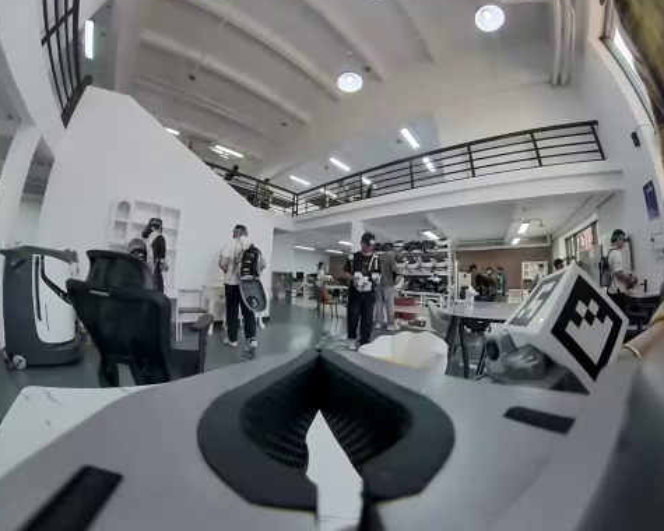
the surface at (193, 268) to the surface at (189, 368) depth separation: 1.87 meters
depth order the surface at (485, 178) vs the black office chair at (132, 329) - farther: the surface at (485, 178)
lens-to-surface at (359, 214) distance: 4.81 meters
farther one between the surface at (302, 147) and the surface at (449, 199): the surface at (302, 147)
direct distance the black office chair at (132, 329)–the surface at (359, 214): 4.66 meters
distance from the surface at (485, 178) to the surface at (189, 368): 4.57 meters
